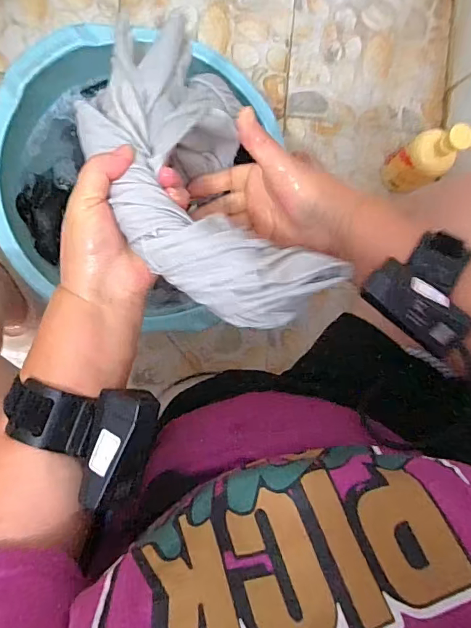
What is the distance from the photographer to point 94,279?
296 millimetres

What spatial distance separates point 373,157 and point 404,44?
22.2cm

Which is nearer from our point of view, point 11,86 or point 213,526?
point 213,526

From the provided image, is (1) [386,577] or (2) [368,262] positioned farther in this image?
(2) [368,262]

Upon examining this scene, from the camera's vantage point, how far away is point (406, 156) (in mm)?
760

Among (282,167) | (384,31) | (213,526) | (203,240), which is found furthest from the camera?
(384,31)

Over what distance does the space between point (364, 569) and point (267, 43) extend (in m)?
0.851

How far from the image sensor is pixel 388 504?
20.5 cm

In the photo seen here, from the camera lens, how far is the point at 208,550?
0.207m

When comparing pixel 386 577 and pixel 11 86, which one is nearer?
pixel 386 577

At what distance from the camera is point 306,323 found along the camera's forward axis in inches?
32.08

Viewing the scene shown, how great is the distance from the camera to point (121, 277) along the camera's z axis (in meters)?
0.304

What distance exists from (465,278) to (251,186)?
0.591ft

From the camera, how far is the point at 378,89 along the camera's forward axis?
0.851 metres

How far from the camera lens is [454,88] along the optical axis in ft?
2.796

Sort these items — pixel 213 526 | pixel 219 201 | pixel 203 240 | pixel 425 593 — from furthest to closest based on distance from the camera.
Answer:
pixel 219 201 → pixel 203 240 → pixel 213 526 → pixel 425 593

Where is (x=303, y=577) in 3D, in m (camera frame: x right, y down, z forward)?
(0.031, 0.119, 0.205)

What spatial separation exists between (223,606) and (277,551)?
36mm

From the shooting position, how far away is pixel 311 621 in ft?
0.630

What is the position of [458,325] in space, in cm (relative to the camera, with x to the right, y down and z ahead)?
(14.1, 0.7, 28.8)

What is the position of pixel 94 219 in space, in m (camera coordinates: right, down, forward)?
(-0.091, -0.061, 0.290)

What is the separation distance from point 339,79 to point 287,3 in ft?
0.528

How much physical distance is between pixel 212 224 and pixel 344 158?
2.073 feet
